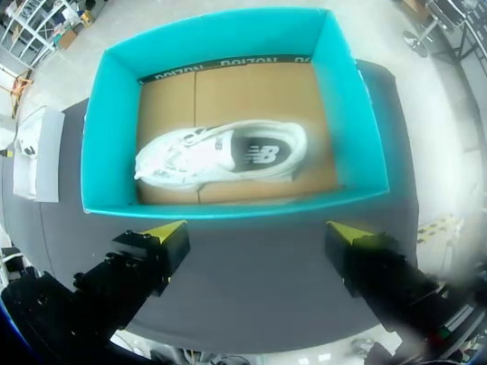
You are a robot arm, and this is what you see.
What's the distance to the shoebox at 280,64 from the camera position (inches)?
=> 14.4 in
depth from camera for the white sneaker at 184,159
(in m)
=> 0.250 m
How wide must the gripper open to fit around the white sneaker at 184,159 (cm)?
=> 7.1 cm
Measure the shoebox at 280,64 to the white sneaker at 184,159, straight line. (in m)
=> 0.270 m
